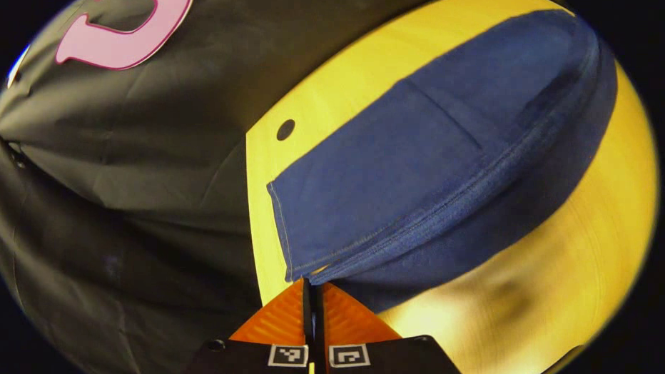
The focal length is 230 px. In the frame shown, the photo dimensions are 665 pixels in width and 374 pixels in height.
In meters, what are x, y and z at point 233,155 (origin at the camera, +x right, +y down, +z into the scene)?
(-0.351, -0.131, 0.754)

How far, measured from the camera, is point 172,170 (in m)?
0.68

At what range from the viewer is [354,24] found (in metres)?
0.47

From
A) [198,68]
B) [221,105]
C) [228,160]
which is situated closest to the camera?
[198,68]

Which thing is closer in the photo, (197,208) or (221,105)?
(221,105)

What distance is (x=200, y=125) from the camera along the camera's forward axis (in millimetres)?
596

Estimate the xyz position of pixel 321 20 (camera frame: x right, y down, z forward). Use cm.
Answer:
(-1.7, -48.4, 43.6)

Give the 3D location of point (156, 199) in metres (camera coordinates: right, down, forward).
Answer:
(-0.720, 0.056, 0.736)

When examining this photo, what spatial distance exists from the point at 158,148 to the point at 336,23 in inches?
27.11

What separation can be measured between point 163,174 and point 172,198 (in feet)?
0.51

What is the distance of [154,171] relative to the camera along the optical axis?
0.64 metres

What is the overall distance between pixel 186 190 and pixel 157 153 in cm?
25.2

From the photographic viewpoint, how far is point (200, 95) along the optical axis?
0.51m

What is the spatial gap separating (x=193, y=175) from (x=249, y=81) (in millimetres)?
461

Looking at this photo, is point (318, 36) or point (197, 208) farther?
point (197, 208)

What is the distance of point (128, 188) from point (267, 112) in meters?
0.65

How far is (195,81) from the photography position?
0.47 metres

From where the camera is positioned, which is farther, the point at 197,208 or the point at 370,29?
the point at 197,208

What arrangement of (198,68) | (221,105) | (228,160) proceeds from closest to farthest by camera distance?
(198,68), (221,105), (228,160)

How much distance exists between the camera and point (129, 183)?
0.62 m

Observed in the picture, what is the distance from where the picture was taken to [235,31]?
0.39 metres

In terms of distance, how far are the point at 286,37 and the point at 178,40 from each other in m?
0.28

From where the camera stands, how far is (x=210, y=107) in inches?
22.09
